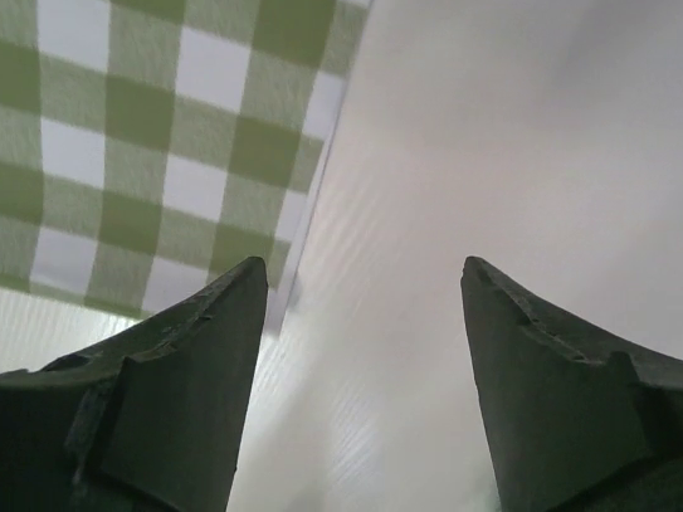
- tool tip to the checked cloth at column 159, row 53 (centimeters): 10.4
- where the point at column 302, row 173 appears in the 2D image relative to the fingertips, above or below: above
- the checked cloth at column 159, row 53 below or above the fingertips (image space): above
